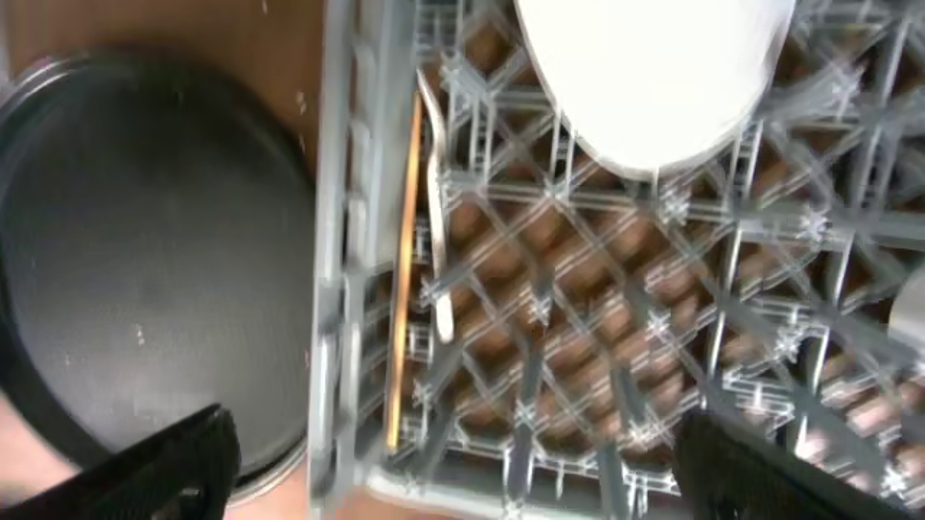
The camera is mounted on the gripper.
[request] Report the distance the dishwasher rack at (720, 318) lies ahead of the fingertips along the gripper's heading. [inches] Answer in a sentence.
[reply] Moving straight along its axis, the tool tip reaches the level of the dishwasher rack at (720, 318) after 6.5in.
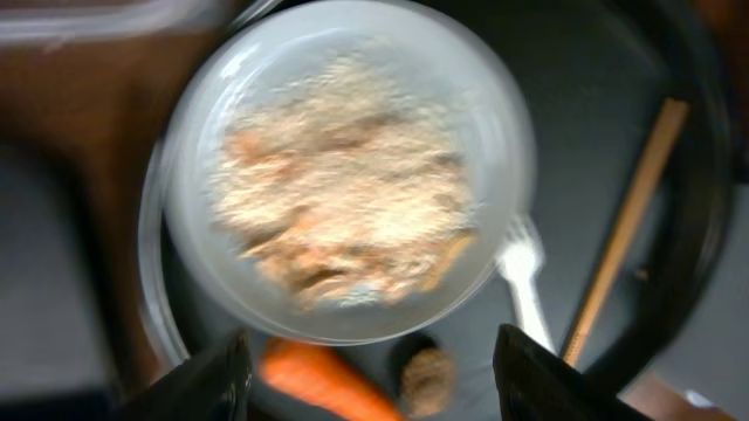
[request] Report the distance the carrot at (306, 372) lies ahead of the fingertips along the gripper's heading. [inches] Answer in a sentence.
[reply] Moving straight along its axis, the tool tip reaches the level of the carrot at (306, 372) after 3.4in.
